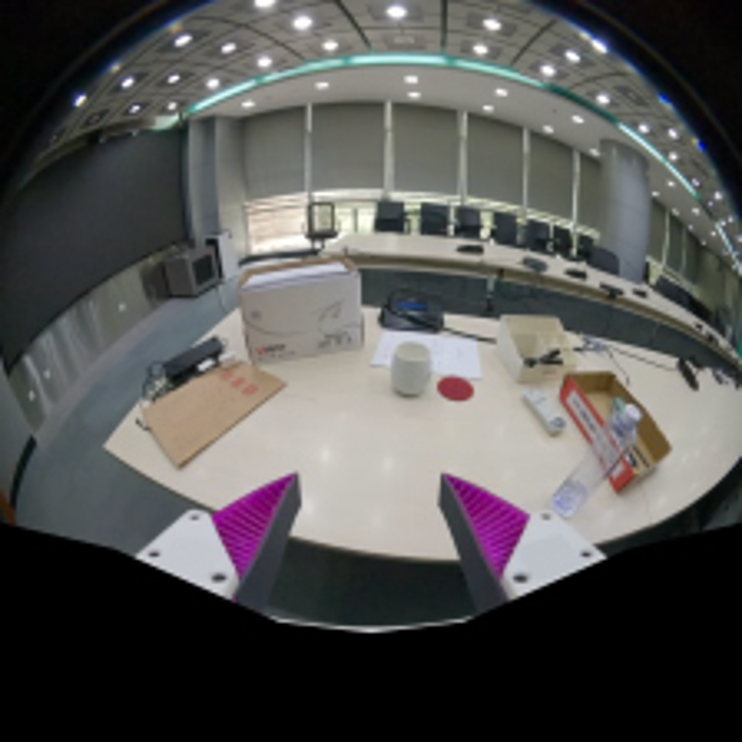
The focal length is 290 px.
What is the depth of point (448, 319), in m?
0.991
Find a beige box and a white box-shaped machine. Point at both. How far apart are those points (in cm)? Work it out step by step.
Beige box: at (531, 342), depth ≈ 74.9 cm
White box-shaped machine: at (299, 316), depth ≈ 71.0 cm
Difference in the image plane ≈ 64.9 cm
Depth difference = 74.9 − 71.0 = 3.9 cm
Total distance = √(difference in the image plane² + depth difference²) = √(64.9² + 3.9²) = 65.0 cm
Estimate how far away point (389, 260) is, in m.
1.906
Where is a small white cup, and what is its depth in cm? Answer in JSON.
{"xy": [412, 369], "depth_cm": 61.1}
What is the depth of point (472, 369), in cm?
74.9
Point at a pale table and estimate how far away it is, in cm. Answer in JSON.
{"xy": [349, 448], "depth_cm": 53.6}
